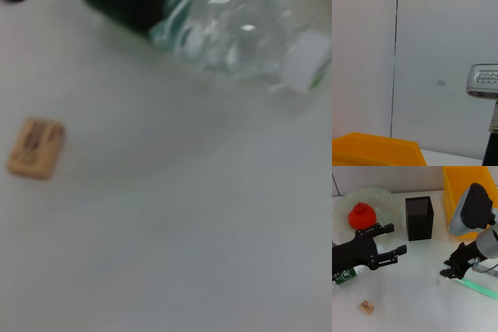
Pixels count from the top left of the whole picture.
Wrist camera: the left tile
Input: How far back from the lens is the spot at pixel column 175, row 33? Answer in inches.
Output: About 11.9in.
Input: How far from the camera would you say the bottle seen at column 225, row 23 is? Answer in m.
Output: About 0.295m.
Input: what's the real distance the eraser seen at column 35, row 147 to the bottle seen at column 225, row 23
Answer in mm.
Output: About 125mm.
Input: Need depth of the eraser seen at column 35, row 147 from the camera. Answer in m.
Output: About 0.298m.
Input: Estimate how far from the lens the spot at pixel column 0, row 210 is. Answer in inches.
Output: About 11.5in.
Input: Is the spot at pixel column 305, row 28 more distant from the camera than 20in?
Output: No.
